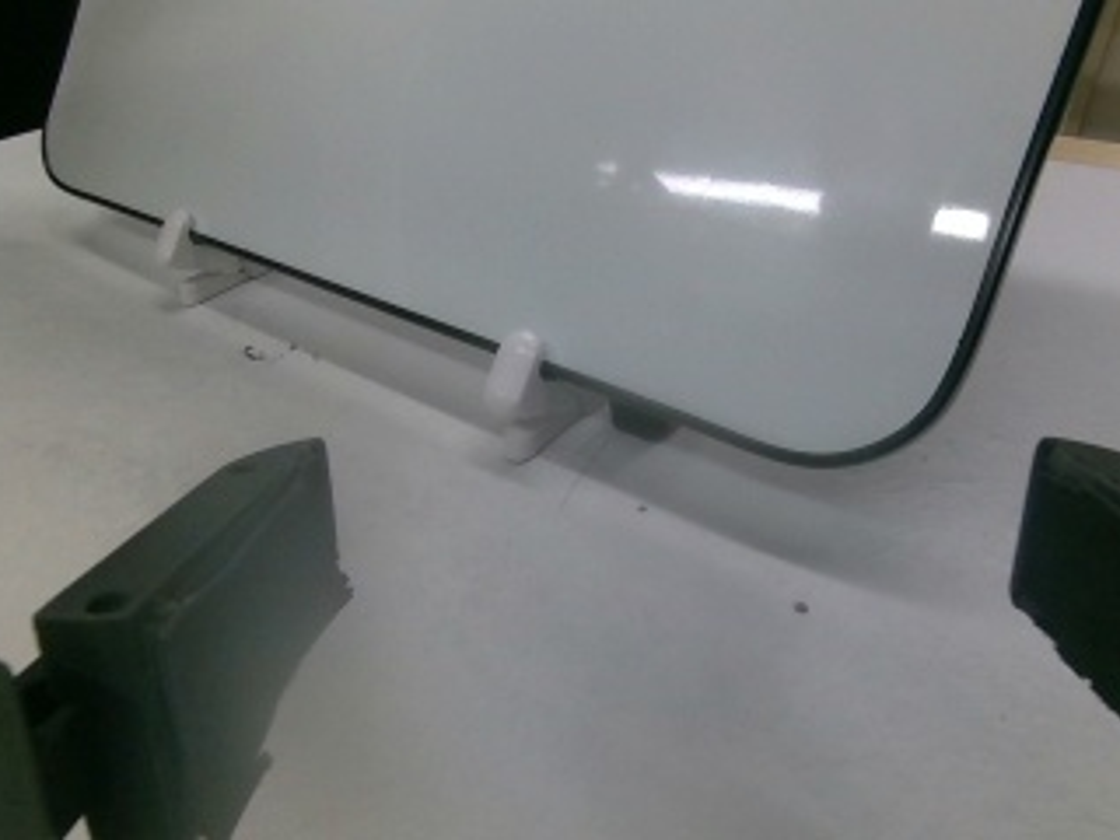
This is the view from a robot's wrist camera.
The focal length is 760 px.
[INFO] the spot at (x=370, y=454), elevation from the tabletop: 0 millimetres
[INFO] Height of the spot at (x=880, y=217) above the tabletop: 68 millimetres
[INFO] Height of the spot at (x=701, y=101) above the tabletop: 83 millimetres
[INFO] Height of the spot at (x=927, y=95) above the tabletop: 89 millimetres
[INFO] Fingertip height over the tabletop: 65 millimetres
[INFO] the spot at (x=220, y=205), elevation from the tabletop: 38 millimetres
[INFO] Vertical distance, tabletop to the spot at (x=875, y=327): 49 millimetres
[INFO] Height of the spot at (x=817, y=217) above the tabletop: 66 millimetres
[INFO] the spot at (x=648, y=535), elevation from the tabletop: 0 millimetres
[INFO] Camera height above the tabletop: 142 millimetres
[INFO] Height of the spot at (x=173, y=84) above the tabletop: 67 millimetres
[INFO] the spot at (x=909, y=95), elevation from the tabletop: 88 millimetres
